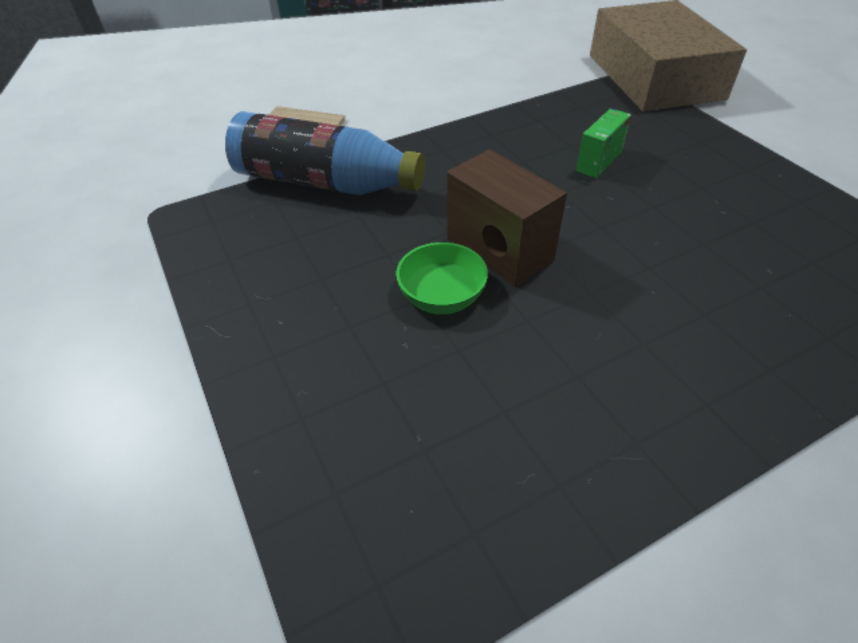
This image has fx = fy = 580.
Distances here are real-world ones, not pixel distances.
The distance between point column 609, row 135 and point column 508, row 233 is 0.165 m.
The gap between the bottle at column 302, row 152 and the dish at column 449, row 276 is 0.067 m.
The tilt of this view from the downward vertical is 42°.
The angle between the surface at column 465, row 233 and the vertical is 0°.
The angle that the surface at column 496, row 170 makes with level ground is 0°.
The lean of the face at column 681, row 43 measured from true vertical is 90°.
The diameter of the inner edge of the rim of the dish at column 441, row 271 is 0.060 m.
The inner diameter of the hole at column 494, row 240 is 0.025 m.
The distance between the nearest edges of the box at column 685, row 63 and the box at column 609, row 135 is 0.082 m.
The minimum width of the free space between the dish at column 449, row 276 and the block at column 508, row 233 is 0.009 m.
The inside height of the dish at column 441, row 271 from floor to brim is 0.014 m.
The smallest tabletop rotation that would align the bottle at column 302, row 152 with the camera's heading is 71°.
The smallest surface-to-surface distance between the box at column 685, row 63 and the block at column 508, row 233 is 0.239 m.
